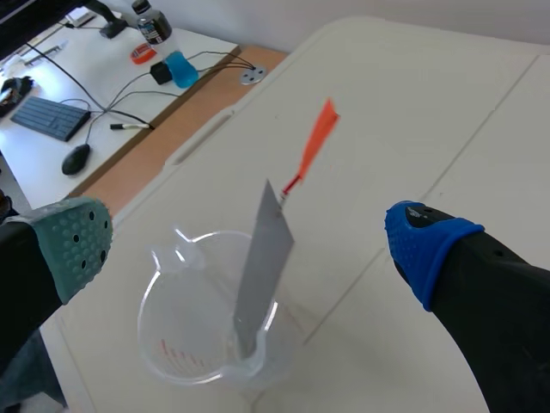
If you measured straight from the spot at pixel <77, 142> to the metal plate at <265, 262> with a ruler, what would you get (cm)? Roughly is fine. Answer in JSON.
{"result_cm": 98}
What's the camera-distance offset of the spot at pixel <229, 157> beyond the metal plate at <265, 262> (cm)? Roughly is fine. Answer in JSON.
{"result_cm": 21}
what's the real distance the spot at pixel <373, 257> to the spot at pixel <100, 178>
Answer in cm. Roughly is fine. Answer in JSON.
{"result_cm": 78}
